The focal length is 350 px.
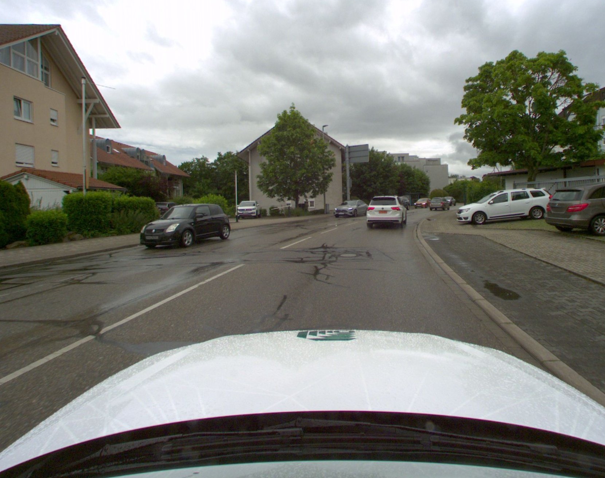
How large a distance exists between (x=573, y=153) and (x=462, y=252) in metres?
16.6

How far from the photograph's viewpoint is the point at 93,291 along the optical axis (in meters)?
6.32

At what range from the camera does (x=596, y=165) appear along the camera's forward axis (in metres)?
21.2

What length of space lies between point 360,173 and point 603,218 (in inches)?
1602

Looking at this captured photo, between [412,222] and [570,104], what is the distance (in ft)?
41.9

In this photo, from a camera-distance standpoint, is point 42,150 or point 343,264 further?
point 42,150

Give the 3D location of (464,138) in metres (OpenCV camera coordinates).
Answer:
(10.79, -6.58, 22.25)

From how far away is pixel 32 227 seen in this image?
1357cm

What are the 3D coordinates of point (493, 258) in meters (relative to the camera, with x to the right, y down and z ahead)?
(4.53, 0.46, 8.18)

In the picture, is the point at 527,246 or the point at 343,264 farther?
the point at 527,246

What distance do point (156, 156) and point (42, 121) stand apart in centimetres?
4656

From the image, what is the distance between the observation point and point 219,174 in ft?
260

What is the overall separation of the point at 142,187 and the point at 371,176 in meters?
29.3

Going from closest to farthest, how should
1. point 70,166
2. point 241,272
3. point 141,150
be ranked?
point 241,272 → point 70,166 → point 141,150

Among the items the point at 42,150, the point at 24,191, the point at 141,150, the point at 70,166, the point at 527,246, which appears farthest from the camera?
the point at 141,150

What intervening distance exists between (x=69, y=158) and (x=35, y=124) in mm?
4534

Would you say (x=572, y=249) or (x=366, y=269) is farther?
(x=572, y=249)

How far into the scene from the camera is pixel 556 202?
35.3 ft

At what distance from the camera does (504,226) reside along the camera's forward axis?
14547 mm

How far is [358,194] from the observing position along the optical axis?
5256 centimetres

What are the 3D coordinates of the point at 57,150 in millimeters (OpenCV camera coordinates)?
(-16826, -6091, 24803)

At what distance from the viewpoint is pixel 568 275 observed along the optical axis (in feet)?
20.4

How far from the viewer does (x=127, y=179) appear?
3268 centimetres
